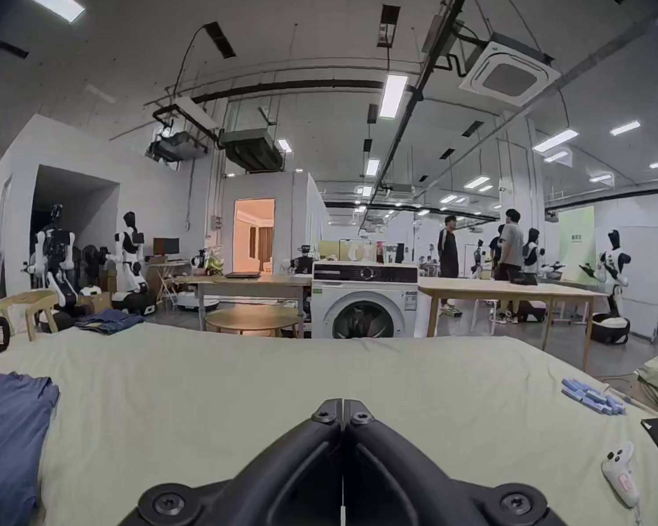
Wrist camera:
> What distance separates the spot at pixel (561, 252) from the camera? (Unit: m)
3.464
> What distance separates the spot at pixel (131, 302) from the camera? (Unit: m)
2.823
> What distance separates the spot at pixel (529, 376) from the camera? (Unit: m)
0.509
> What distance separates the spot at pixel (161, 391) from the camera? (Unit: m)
0.438
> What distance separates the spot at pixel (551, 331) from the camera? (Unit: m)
2.580
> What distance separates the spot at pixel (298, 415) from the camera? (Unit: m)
0.416
